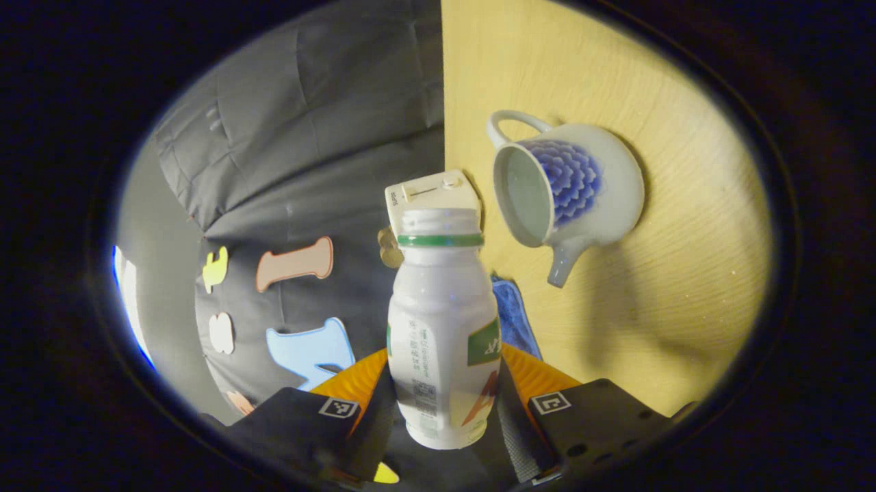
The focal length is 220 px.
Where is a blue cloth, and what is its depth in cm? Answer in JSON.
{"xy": [518, 337], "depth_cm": 31.5}
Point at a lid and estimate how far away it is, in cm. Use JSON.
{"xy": [433, 226], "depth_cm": 8.9}
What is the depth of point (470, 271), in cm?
9.2
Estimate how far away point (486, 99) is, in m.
0.22
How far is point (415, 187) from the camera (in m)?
0.37
